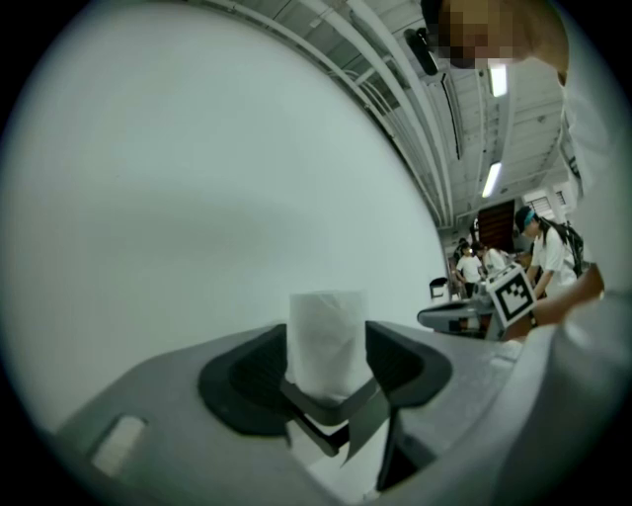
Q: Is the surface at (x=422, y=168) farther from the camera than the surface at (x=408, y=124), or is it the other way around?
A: The farther one is the surface at (x=422, y=168).
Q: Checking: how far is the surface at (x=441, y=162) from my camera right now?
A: Roughly 159.5 cm from the viewpoint.
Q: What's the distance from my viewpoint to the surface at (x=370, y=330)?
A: Roughly 8.4 cm.
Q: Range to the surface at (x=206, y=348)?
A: 4.7 cm.
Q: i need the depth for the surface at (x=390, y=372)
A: The depth is 6.1 cm.
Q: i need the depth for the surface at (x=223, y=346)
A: The camera is 5.2 cm from the surface at (x=223, y=346).
